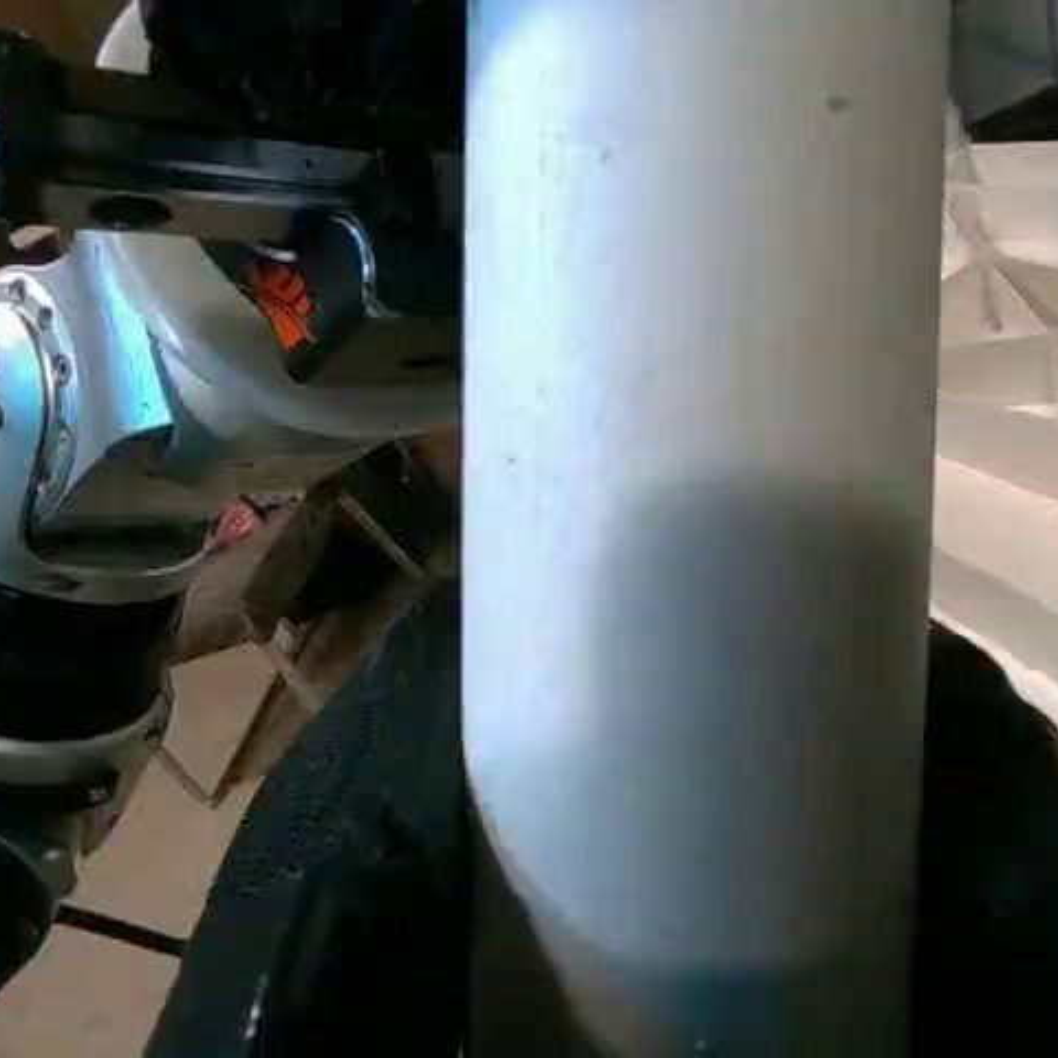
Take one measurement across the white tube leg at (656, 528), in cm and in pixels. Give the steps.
Actual size: about 3.9 cm
Edge pixels: (466, 526), (929, 531)
Size in pixels = sqrt((929 - 466)^2 + (531 - 526)^2) = 463 px
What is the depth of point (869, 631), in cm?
6.8
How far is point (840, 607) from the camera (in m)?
0.07
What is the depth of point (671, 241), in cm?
6.2
